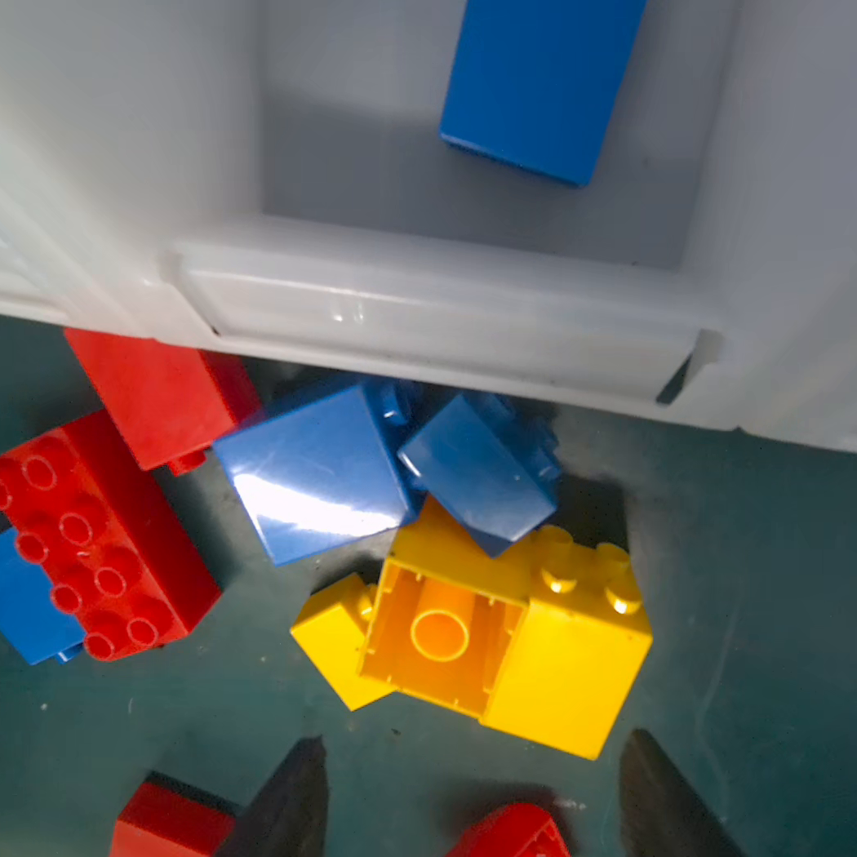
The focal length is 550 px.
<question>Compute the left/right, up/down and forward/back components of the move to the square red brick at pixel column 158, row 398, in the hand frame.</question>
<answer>left: 2.9 inches; up: 1.5 inches; forward: 2.8 inches</answer>
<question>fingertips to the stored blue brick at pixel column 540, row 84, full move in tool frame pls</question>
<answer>right: 0.7 inches; up: 4.0 inches; forward: 2.4 inches</answer>
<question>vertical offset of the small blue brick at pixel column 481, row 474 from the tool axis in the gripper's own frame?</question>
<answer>up: 1.2 inches</answer>
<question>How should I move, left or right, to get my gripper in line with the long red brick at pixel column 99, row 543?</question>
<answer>left</answer>
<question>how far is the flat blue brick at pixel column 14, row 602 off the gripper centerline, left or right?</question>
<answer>left: 5.3 inches</answer>
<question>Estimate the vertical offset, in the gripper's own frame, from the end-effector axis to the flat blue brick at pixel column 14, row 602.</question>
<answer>down: 0.9 inches</answer>
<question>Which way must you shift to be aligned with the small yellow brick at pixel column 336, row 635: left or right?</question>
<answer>left</answer>
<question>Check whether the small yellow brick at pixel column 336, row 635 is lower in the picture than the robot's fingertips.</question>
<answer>no</answer>
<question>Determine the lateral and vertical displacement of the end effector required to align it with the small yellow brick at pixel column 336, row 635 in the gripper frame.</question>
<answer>left: 1.3 inches; down: 1.0 inches</answer>
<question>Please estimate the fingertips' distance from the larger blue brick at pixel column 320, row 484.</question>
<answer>approx. 2.5 inches</answer>
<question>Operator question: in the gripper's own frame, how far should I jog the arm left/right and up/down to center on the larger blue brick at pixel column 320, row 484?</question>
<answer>left: 1.2 inches; up: 1.1 inches</answer>
